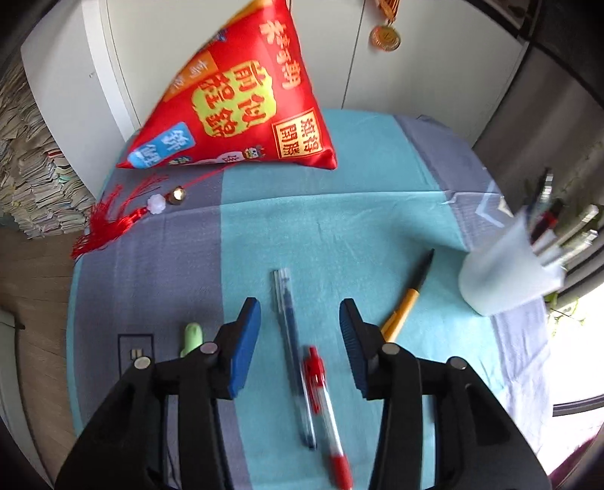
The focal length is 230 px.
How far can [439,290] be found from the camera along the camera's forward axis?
0.189 metres

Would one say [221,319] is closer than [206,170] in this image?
Yes

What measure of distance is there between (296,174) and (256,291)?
0.128m

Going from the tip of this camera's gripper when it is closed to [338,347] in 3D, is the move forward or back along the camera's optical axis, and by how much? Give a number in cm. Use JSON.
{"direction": "forward", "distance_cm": 3.0}

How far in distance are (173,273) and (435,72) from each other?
686 mm

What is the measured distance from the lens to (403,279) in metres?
0.190

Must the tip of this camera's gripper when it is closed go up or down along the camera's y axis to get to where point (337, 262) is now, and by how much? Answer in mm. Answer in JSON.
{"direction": "up", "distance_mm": 21}

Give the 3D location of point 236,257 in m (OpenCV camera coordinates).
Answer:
(-0.055, 0.009, 0.186)

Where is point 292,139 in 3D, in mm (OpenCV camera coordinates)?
(-9, -96, 193)

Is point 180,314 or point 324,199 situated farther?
point 324,199

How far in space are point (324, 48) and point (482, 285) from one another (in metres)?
0.507

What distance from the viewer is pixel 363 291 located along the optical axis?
0.183 m

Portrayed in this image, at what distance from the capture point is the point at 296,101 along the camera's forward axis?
17.0 cm

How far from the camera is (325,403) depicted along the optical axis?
139 millimetres

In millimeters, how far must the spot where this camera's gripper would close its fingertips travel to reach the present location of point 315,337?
47

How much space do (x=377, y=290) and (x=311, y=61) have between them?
0.481 meters

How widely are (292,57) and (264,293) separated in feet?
0.648

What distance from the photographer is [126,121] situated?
378 mm

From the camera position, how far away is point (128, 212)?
0.195 m

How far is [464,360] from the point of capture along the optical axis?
0.202 ft

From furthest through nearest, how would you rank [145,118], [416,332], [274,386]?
1. [145,118]
2. [416,332]
3. [274,386]

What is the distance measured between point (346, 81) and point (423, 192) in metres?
0.381

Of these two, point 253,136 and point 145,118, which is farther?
point 145,118

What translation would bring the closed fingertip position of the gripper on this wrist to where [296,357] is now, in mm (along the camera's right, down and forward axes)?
(-4, 46, 24)

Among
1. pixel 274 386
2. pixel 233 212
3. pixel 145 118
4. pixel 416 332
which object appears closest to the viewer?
pixel 274 386

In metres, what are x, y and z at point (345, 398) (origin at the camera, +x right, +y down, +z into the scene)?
(0.031, 0.113, 0.142)

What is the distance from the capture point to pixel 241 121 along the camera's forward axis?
16.0cm
